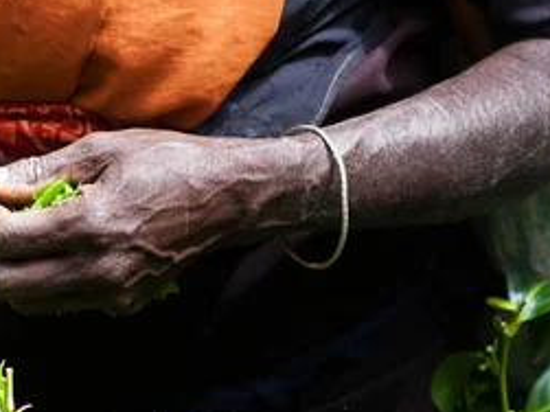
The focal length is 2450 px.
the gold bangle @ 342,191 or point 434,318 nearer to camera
the gold bangle @ 342,191
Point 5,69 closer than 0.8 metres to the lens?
no
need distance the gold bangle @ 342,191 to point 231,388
0.19 metres
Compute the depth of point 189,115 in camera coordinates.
1.27 metres
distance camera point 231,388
1.37 metres
